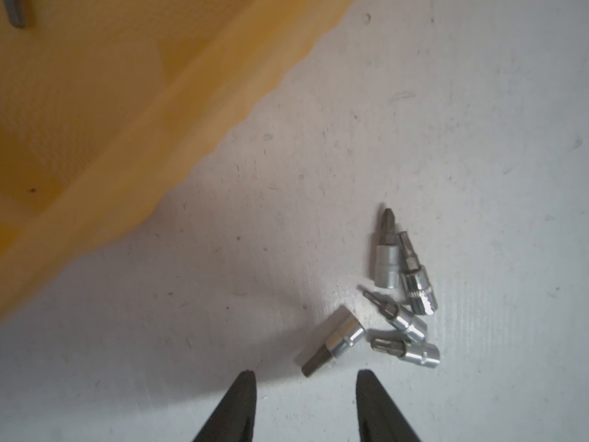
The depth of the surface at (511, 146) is 0.126 m.
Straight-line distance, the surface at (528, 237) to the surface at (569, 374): 0.086 m.
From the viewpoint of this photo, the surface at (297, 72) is 0.105 m away.
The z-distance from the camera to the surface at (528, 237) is 0.133 m.
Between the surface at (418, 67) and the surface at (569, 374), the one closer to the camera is the surface at (418, 67).
